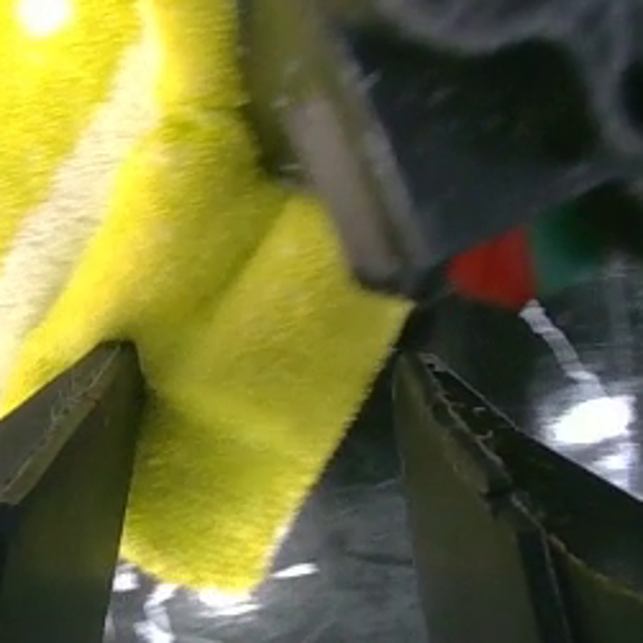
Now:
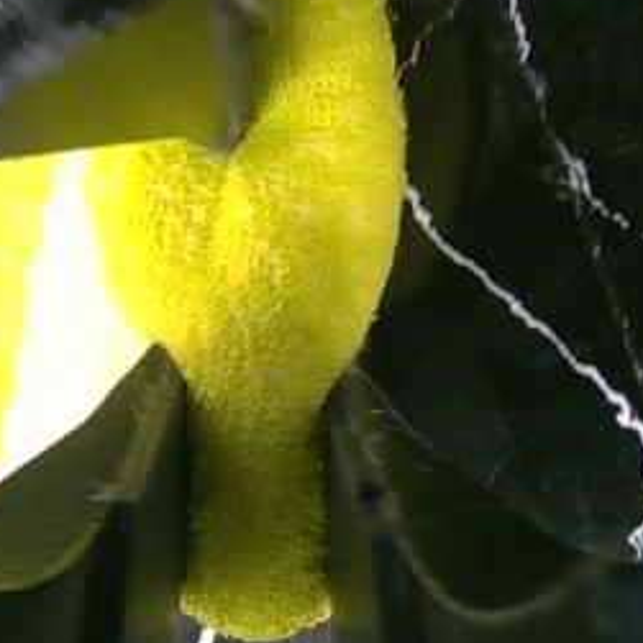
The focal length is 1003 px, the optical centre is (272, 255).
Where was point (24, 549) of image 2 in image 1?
on the gripper
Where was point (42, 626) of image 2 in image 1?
on the gripper
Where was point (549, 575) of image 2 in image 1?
on the gripper
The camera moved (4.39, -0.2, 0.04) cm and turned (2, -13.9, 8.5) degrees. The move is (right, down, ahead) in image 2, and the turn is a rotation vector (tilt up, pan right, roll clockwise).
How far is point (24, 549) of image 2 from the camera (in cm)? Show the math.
Match in image 1: it moves with the camera, so can't triangulate
Depth ≈ 7.6 cm
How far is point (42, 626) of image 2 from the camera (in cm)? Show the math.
Match in image 1: it moves with the camera, so can't triangulate
Depth ≈ 4.3 cm
